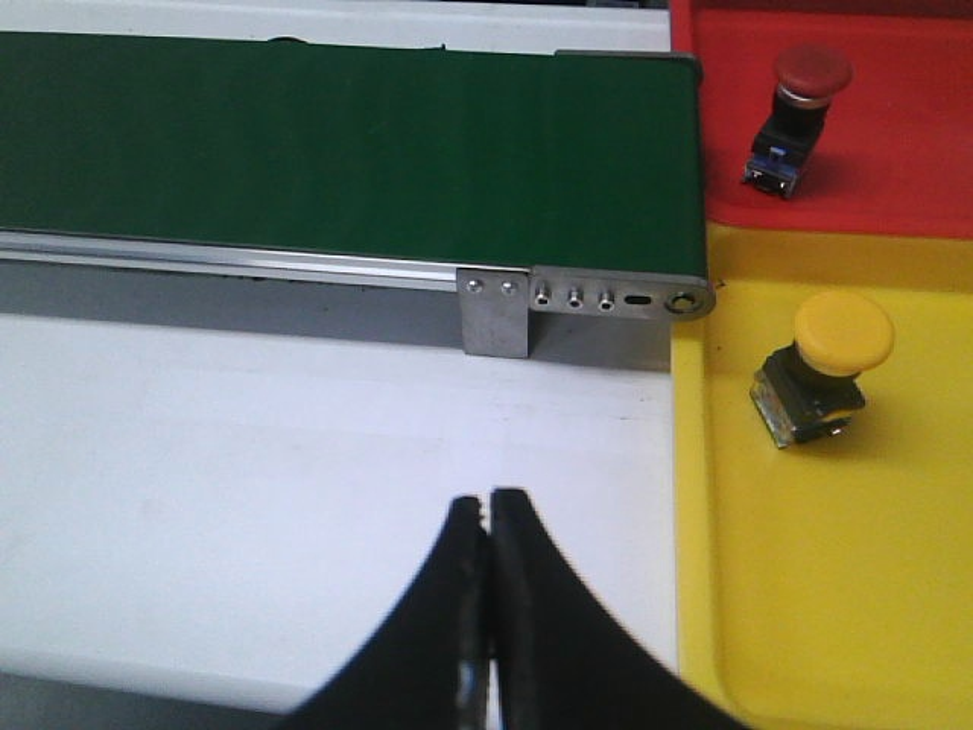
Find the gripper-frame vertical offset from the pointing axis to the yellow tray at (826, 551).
Down: 12.5 cm
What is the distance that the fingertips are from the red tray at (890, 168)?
43.1 cm
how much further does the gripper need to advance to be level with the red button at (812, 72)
30.9 cm
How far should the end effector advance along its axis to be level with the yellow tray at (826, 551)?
17.6 cm
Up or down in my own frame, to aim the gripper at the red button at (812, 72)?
Up
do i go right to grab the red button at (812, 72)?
Yes
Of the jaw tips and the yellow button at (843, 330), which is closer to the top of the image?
The yellow button at (843, 330)
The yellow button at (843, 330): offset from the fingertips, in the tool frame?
Right: 13.7 cm, then down: 2.7 cm, then forward: 18.2 cm
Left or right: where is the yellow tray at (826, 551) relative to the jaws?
Right
